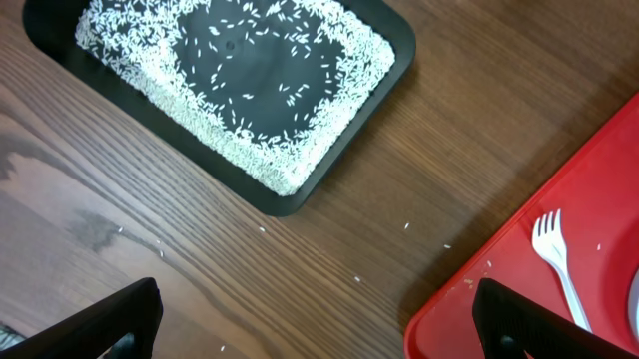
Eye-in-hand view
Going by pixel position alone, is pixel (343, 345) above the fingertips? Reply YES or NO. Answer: NO
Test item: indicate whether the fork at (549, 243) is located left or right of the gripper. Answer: right
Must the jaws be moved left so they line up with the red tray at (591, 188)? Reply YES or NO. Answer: NO
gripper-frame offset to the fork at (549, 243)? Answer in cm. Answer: right by 21.2 cm / down by 11.0 cm / forward by 16.9 cm
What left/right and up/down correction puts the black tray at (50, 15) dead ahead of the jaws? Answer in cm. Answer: left by 22.5 cm / up by 7.8 cm
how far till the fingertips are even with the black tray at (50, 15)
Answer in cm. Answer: roughly 23.0 cm
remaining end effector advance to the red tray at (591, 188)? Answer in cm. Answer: roughly 18.4 cm
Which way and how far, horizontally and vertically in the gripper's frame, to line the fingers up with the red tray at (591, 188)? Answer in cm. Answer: right by 24.3 cm / down by 6.1 cm
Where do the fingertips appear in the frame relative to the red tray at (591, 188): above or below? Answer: below
